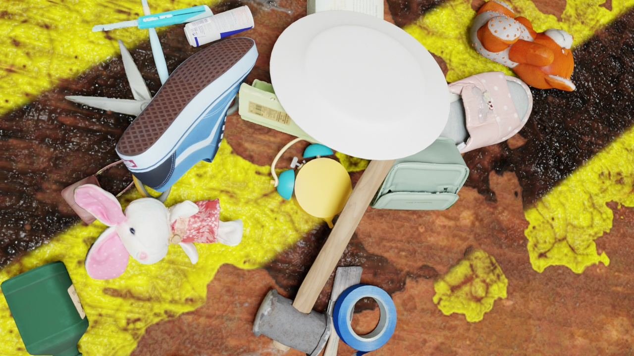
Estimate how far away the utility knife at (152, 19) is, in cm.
62.0
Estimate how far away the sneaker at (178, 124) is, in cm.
59.5
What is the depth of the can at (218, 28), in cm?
64.3
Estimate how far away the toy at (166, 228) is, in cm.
57.0
